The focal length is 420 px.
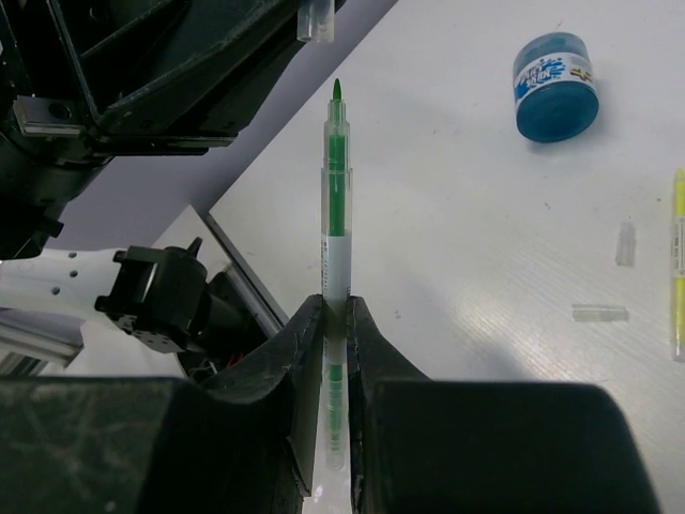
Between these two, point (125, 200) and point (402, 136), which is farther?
point (125, 200)

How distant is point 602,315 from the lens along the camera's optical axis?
0.961ft

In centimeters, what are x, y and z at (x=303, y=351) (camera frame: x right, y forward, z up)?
(-1.1, 9.6, -2.2)

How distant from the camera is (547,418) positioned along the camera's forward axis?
0.104ft

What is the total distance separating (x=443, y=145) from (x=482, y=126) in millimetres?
43

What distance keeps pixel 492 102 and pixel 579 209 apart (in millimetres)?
168

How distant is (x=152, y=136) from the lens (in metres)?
0.15

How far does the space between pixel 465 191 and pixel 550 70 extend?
12.4cm

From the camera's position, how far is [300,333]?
10.7 cm

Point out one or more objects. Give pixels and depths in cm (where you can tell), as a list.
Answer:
- thin green pen [336,203]: 12.9 cm
- clear pen cap [318,19]
- yellow pen [679,268]

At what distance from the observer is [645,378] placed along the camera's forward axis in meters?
0.26

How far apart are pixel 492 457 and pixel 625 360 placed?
0.988ft

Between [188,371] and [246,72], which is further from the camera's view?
[188,371]

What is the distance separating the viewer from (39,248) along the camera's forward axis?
0.842 feet

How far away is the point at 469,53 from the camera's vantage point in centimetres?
50.5

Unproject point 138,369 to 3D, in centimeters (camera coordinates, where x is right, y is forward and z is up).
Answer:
(-27.9, 54.5, -15.2)

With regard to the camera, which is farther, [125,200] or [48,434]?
[125,200]

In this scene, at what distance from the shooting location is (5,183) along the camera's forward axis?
0.21m
